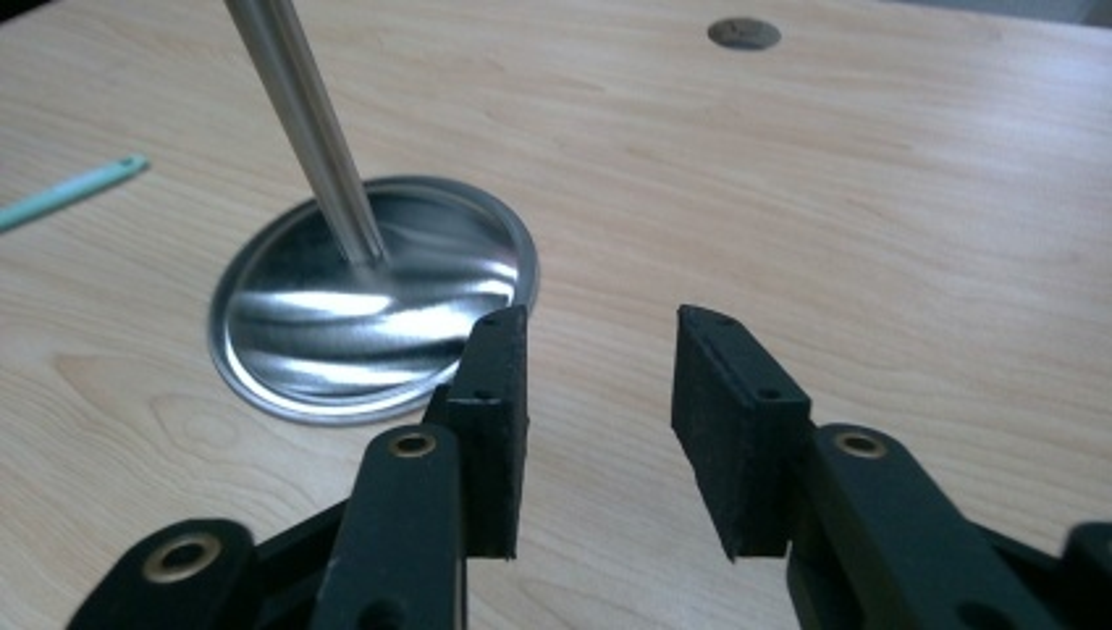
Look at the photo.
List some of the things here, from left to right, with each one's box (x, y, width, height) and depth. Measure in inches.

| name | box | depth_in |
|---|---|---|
| light blue plastic handle | [0, 155, 149, 76] | 11.9 |
| silver metal stand | [210, 0, 328, 425] | 9.5 |

